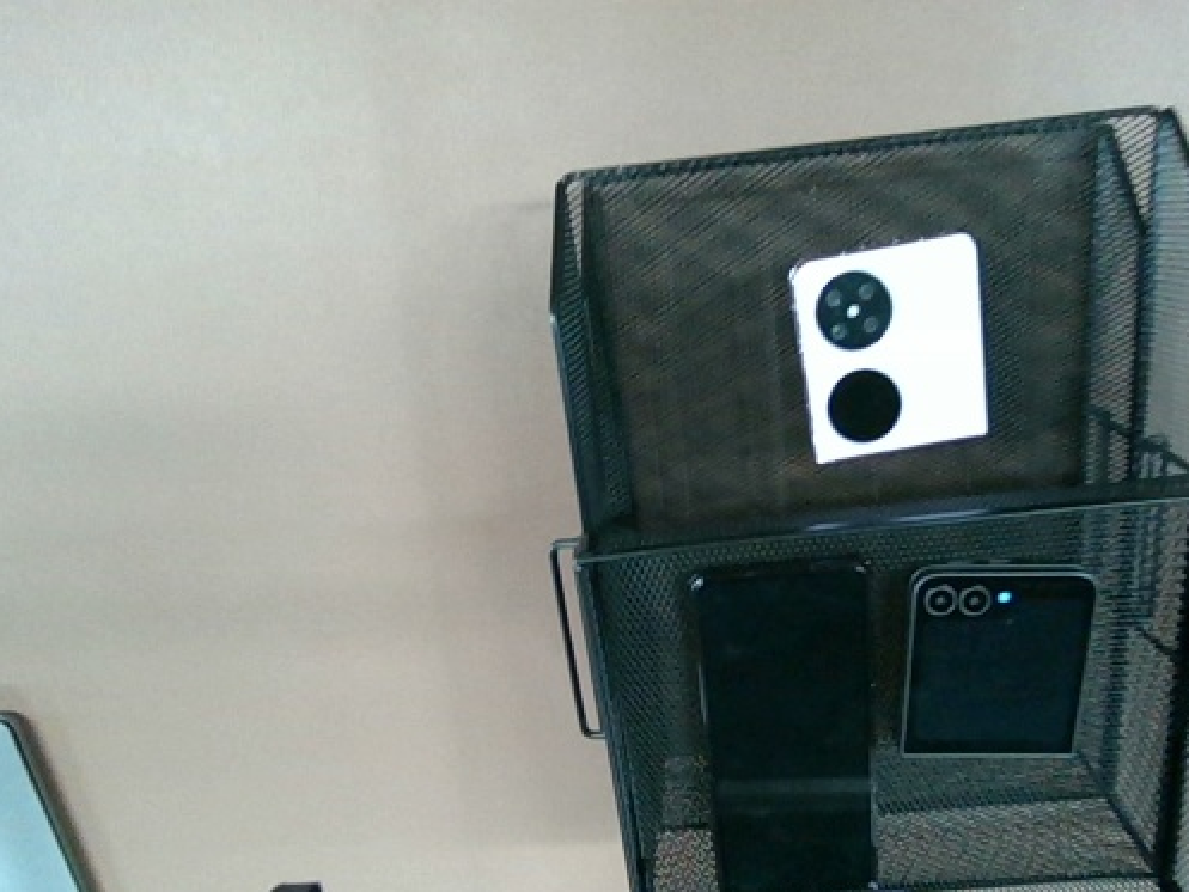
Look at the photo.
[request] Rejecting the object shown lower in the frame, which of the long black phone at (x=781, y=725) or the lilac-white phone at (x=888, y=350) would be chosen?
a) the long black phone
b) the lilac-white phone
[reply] b
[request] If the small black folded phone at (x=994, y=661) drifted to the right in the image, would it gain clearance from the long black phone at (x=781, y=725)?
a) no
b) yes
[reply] b
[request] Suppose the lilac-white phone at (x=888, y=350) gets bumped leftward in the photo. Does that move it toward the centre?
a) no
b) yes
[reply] b
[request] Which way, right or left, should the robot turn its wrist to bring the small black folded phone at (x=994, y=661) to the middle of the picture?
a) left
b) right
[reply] b
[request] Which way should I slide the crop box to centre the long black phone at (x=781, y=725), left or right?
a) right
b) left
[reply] a
